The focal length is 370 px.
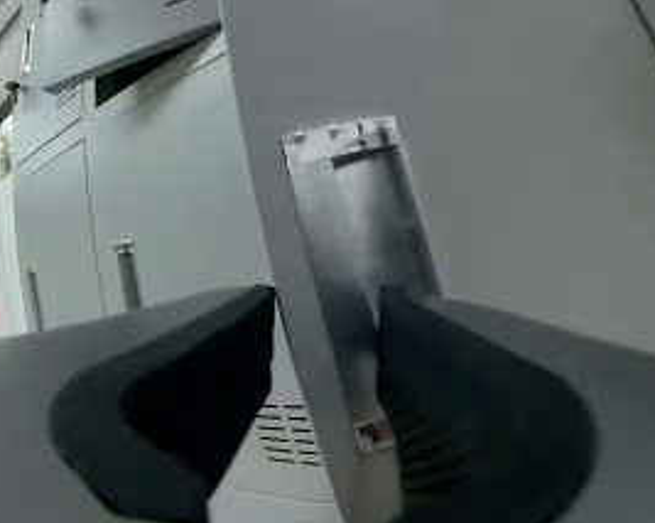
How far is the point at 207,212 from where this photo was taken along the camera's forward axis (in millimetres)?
341

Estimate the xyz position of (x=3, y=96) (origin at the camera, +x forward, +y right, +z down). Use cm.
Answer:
(214.6, -255.7, -101.7)

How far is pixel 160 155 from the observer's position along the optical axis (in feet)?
1.187

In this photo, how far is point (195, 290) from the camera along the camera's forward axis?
365mm

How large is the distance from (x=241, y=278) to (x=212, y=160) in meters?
0.111

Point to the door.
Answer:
(479,30)

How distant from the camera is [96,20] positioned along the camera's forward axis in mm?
311

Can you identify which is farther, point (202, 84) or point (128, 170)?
point (128, 170)

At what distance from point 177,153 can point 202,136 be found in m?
0.038

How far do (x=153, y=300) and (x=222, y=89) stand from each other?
0.237 metres

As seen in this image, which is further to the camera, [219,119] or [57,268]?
[57,268]

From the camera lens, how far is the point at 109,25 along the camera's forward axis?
0.309 metres

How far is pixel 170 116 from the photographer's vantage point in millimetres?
347

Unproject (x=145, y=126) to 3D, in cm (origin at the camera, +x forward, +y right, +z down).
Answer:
(36.6, -20.4, -13.6)

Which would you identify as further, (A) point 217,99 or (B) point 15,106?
(B) point 15,106

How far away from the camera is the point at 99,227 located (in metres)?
0.431

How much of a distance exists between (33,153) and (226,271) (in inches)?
18.41

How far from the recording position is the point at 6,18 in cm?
143.1
